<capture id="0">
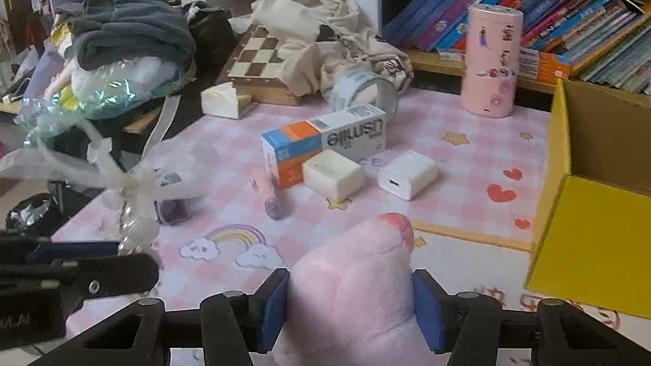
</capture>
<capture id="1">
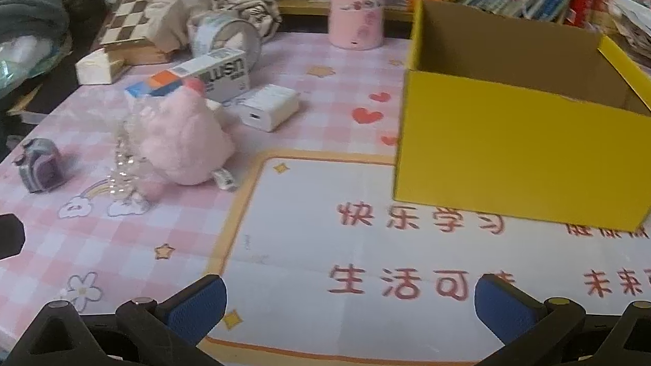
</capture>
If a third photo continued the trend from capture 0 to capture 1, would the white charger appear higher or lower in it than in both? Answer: Higher
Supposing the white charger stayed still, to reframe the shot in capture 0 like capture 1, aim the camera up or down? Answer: Down
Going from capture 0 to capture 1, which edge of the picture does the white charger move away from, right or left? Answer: Right
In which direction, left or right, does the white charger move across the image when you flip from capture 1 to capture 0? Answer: Right
